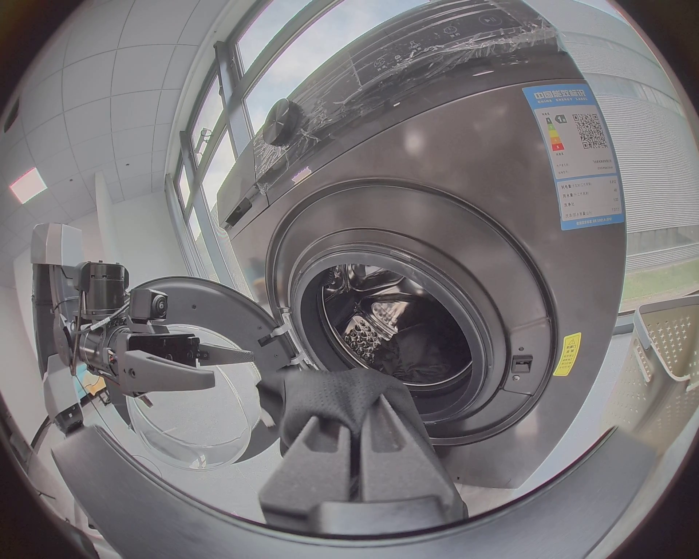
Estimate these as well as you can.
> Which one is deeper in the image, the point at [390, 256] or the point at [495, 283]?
The point at [390, 256] lies farther out.
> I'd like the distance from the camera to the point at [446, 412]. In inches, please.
It's about 8.9 inches away.
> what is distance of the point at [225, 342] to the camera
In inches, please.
12.1 inches, roughly.
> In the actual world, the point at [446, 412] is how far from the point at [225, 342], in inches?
Best guess: 15.5 inches.
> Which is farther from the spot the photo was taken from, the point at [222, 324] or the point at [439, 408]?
It would be the point at [222, 324].
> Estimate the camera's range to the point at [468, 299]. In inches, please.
Around 6.3 inches.
